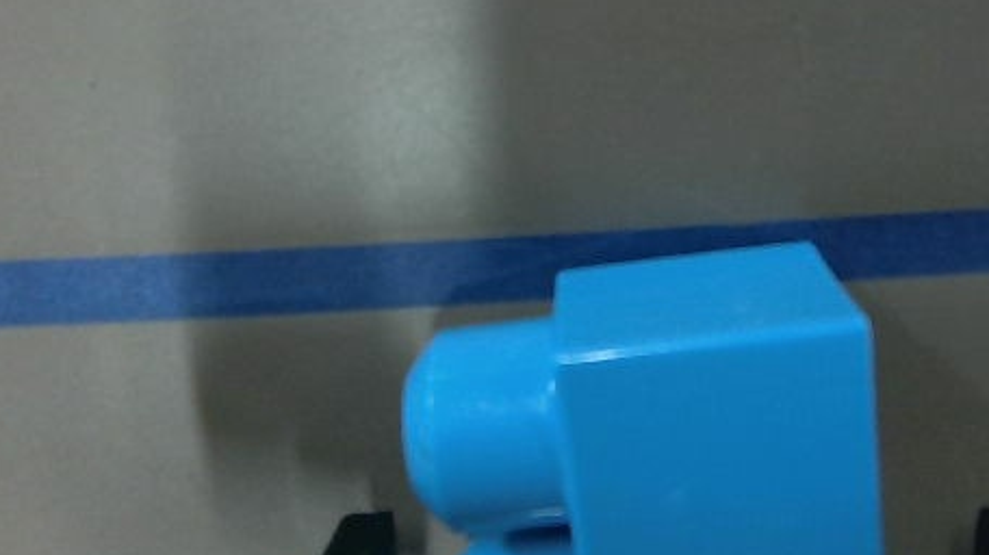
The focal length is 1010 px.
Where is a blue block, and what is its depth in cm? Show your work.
Pixel: (653, 456)
Edges: (414, 484), (878, 462)
Apparent size = sqrt((878 - 414)^2 + (484 - 462)^2) = 465 px
True size: about 5.6 cm
Depth = focal length * true size / apparent size = 1010 * 5.6 / 465 = 12.2 cm
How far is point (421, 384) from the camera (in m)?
0.127
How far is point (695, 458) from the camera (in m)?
0.118
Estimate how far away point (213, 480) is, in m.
0.152
